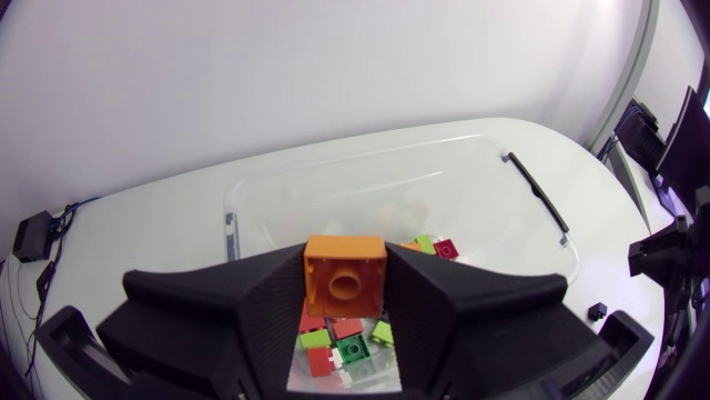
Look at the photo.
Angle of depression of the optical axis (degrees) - 53 degrees
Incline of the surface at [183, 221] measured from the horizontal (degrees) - 0 degrees
